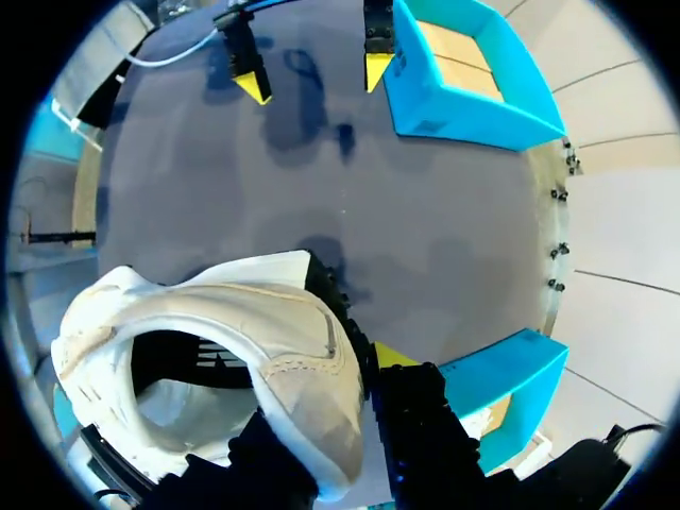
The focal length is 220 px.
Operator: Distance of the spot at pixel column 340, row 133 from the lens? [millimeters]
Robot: About 293 mm.
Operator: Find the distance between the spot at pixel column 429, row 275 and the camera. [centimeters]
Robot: Roughly 33.9 cm.
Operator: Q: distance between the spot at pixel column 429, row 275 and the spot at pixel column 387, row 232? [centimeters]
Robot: 9.8 cm or so.
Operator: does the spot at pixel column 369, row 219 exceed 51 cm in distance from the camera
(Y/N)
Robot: N
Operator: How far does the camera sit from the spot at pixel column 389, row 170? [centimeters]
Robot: The spot at pixel column 389, row 170 sits about 31.1 cm away.
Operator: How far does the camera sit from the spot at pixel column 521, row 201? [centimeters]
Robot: Approximately 35.9 cm.
